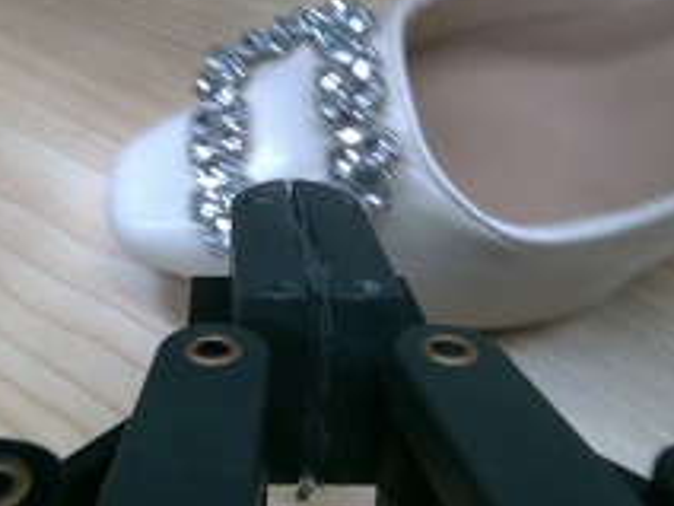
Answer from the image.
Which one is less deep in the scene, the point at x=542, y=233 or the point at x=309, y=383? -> The point at x=309, y=383 is closer.
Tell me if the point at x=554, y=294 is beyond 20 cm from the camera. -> No.
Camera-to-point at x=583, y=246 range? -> 12.4 cm.
